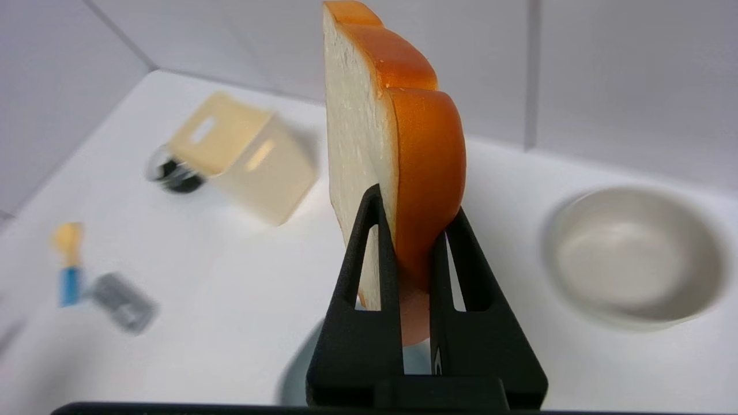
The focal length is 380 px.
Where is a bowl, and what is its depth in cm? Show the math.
Pixel: (635, 259)
Endpoints: (610, 320), (661, 194)
Apparent size = √((661 - 610)² + (320 - 194)²) = 136 px
Real size ≈ 11.4 cm
Distance = focal length · real size / apparent size = 380 · 11.4 / 136 = 31.9 cm
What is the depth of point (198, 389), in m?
0.395
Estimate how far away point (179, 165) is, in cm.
54.7
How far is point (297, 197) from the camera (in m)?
0.485
